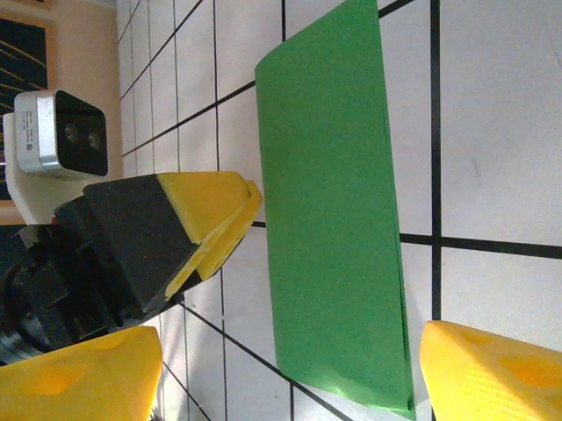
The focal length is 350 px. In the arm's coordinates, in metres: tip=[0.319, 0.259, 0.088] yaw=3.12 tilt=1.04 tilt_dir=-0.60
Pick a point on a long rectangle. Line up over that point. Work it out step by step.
Long rectangle: at (335, 220)
Where the gripper would land: (445, 302)
Gap right in the image ≈ -0.060 m
Gap up in the image ≈ 0.034 m
Image right, in the arm's axes = (cos(yaw), sin(yaw)) = (cos(3.12), sin(3.12)) = (-1.000, 0.022)
Image up, in the arm's axes = (-sin(yaw), cos(yaw)) = (-0.022, -1.000)
Move = gap right × image right + gap up × image up = -0.060 × (-1.000, 0.022) + 0.034 × (-0.022, -1.000) = (0.059, -0.035) m
Target = tip + move = (0.319, 0.259) + (0.059, -0.035) = (0.378, 0.224) m
Distance to move = √(0.059² + (-0.035)²) = 0.069 m
Lined up before the move (within 0.02 m)? 0.069 ≥ 0.02, so no
